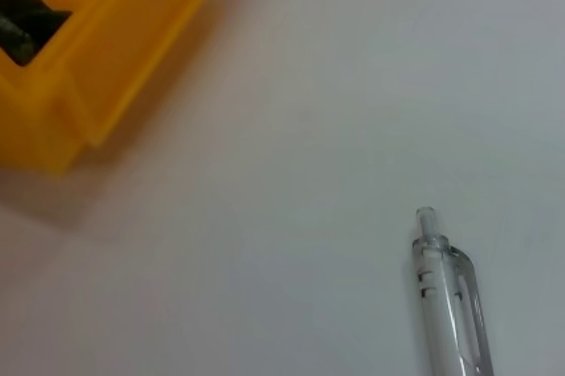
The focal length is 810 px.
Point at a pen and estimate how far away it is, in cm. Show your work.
Pixel: (455, 331)
Opposite edges: (431, 359), (488, 351)
Apparent size = sqrt((488 - 431)**2 + (359 - 351)**2) = 58 px
Real size ~ 1.6 cm
Distance from the camera = focal length * real size / apparent size = 810 * 1.6 / 58 = 22.3 cm
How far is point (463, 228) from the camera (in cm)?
24.4
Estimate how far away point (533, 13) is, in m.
0.30
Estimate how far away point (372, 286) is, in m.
0.23
